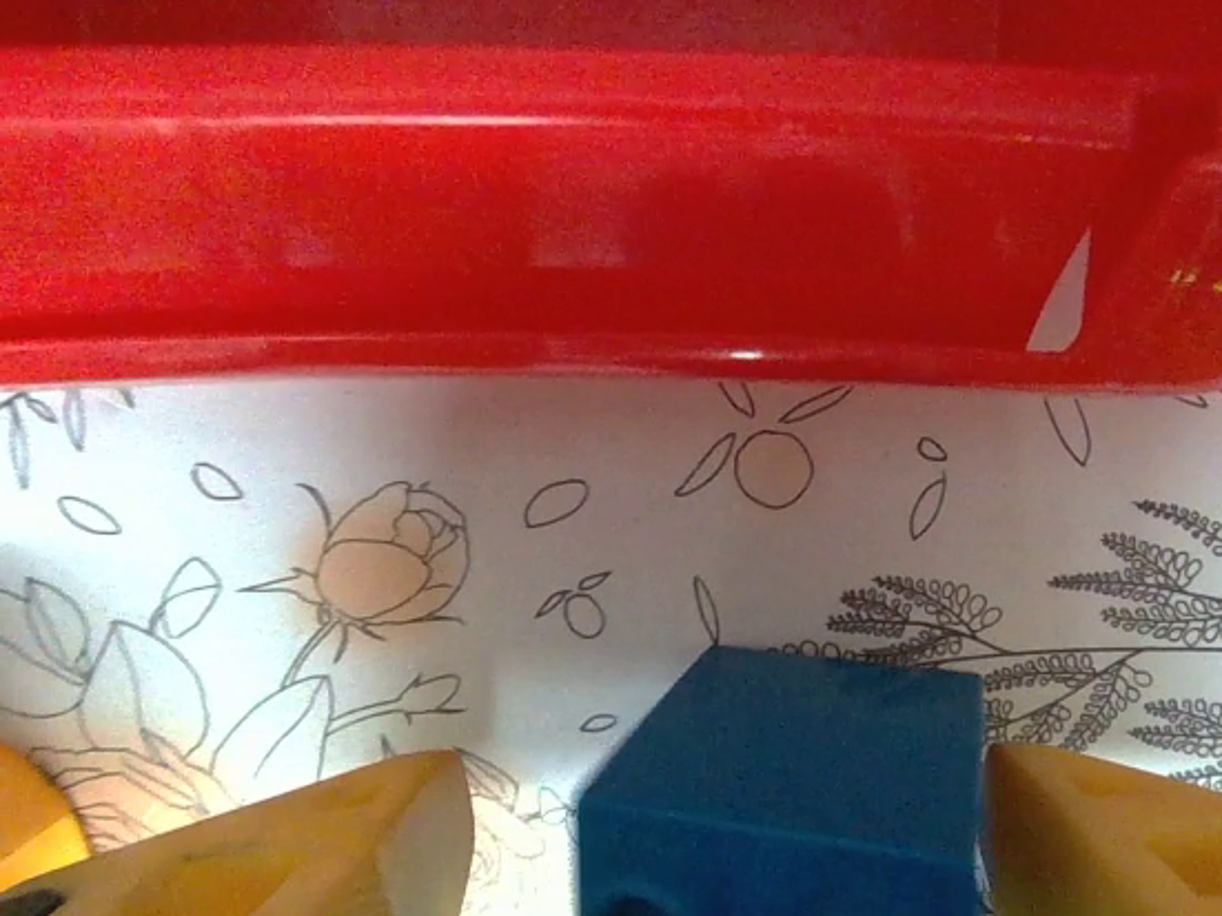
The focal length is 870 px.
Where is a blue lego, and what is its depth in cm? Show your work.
Position in the image: (788, 819)
Edges: (577, 819), (983, 819)
Span in pixels = 983 - 577 = 406 px
Actual span ≈ 3.4 cm
Depth = focal length · actual span / span in pixels = 870 · 3.4 / 406 = 7.3 cm
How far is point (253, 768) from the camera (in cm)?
10.5
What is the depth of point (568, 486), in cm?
10.1
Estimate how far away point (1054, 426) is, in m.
0.102
